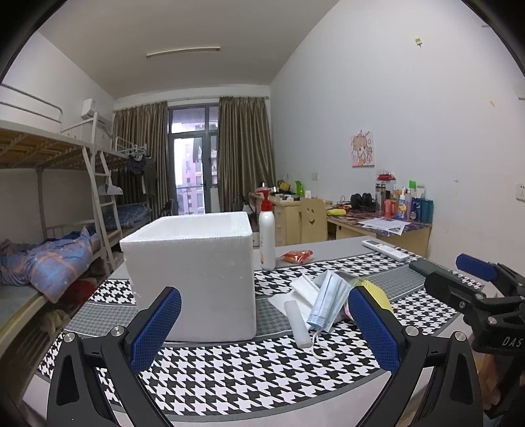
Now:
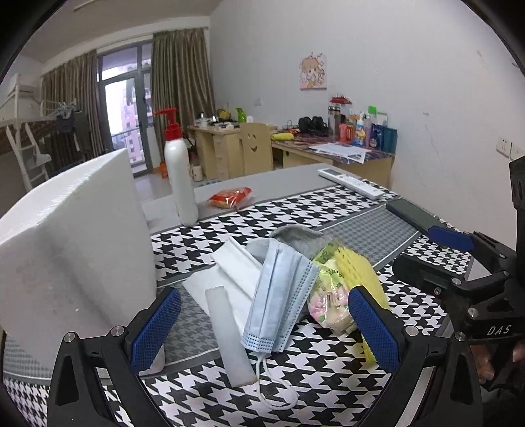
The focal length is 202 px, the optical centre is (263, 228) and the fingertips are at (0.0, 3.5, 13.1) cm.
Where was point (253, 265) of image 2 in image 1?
[314, 290]
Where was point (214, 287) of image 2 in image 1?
[290, 300]
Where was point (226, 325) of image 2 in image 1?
[296, 318]
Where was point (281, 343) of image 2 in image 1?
[328, 326]
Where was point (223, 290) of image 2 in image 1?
[295, 302]
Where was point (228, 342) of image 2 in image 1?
[297, 325]
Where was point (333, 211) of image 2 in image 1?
[369, 269]
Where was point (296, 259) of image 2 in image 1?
[340, 281]
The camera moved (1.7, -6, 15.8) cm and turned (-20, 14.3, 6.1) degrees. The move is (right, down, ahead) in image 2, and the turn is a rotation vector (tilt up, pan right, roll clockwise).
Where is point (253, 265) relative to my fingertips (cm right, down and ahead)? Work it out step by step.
Same point in image 1: (314, 290)
Lens distortion: too large to triangulate
Depth by eye ≈ 21.1 cm
Right of the camera = (x − centre x) × depth / focal length = (253 − 263) × 21.1 / 202 = -1.0 cm
Down from the camera = (y − centre y) × depth / focal length = (265 − 228) × 21.1 / 202 = 3.9 cm
Offset = (right, down, depth) − fingertips = (-1.0, 3.9, 21.1) − (0.0, 3.5, 13.1) = (-1.0, 0.4, 8.0) cm
Would closing now pinch that exact spot? no
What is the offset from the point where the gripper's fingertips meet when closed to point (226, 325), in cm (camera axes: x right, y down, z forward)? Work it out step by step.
Same point in image 1: (296, 318)
Lens distortion: small
With the camera's turn undone = (296, 318) rotated by (20, -14.3, -6.1) degrees = (249, 240)
Parallax in y = 240 − 325 = -85 px
Pixels from centre = 240 − 228 = 12 px
Depth = (focal length × move down − pixels from centre × move ahead) / parallax = (202 × (-6) − 12 × 15.8) / (-85) = (-1212 − 189.6) / (-85) = -1401.6 / (-85) = 16.5 cm
Right of the camera ≈ -3.3 cm
Down from the camera ≈ 8.7 cm
Offset = (right, down, depth) − fingertips = (-3.3, 8.7, 16.5) − (0.0, 3.5, 13.1) = (-3.3, 5.2, 3.4) cm
Would closing now pinch that exact spot? no
